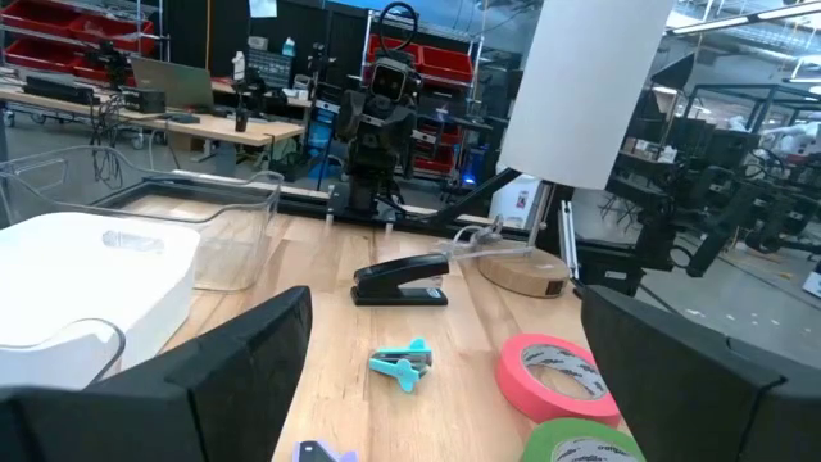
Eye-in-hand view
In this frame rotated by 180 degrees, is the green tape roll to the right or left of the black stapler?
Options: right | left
left
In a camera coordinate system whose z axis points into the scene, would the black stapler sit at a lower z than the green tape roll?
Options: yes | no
no
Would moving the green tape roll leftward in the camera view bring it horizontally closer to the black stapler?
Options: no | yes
yes
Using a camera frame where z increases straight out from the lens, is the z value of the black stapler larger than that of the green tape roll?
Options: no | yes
yes
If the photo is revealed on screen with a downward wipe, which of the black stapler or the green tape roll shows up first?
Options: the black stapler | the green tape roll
the black stapler
